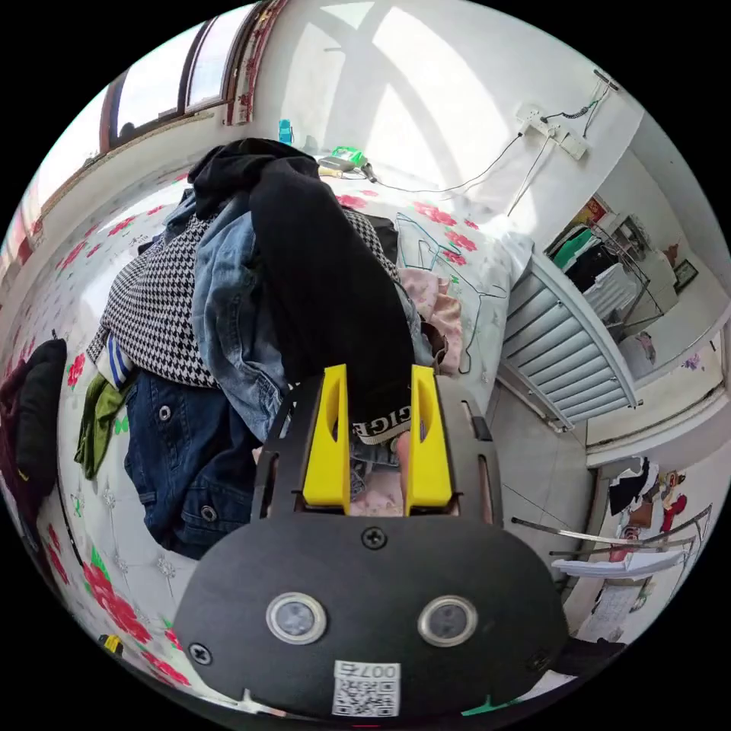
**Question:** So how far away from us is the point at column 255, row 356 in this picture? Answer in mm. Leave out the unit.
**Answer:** 246

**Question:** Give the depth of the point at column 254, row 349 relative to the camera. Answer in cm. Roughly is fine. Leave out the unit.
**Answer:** 25

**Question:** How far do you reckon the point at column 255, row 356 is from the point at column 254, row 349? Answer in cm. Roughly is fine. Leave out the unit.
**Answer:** 1

